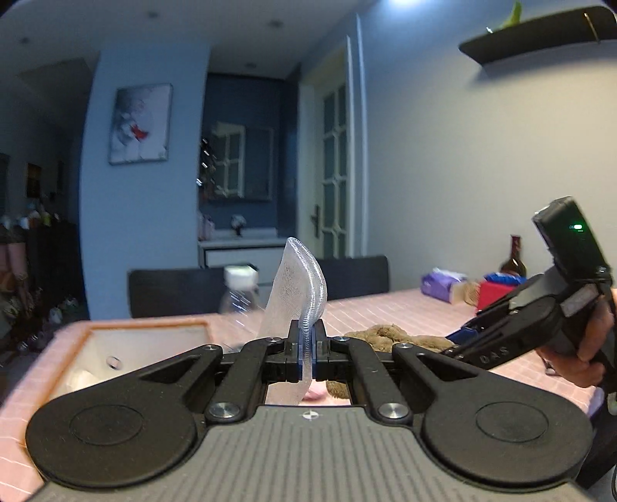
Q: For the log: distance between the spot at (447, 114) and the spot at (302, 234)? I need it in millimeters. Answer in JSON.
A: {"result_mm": 1442}
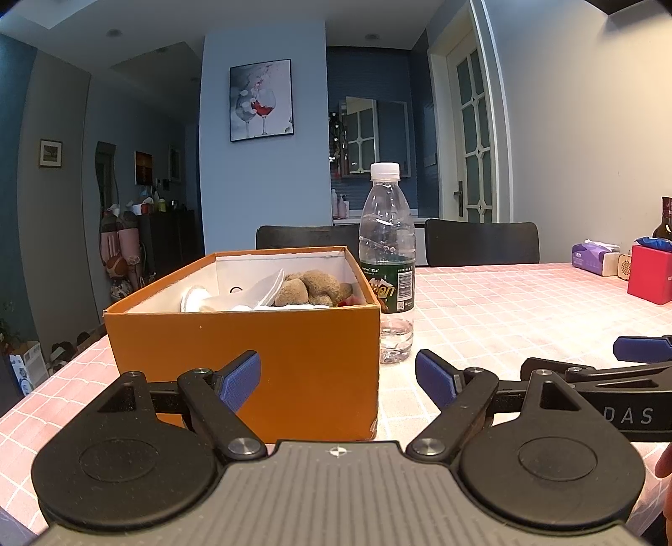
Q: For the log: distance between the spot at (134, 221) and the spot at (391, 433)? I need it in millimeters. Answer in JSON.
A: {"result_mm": 2991}
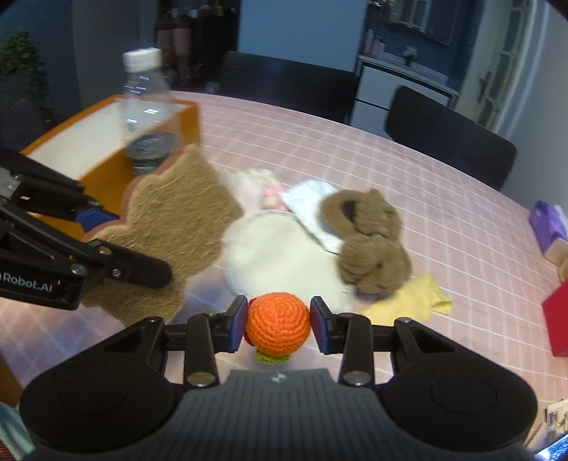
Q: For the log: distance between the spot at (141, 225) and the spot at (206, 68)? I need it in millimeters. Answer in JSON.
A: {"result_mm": 3082}
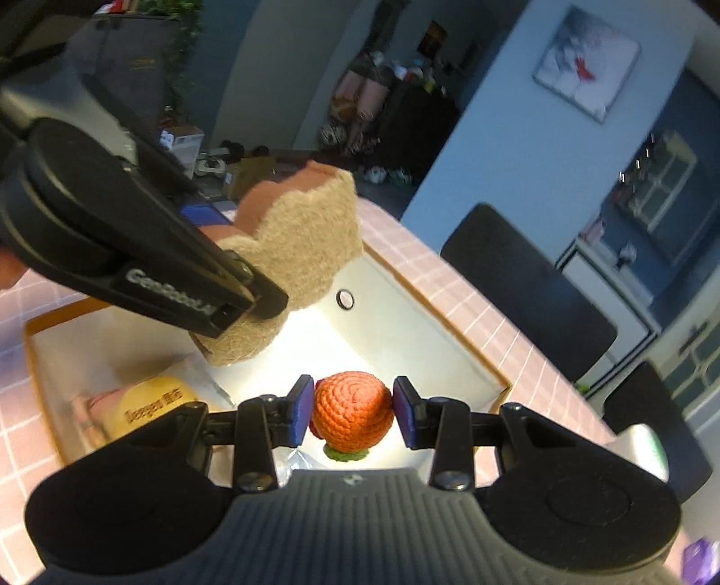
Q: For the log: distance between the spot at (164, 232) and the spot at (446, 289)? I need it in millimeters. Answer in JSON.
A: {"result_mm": 511}
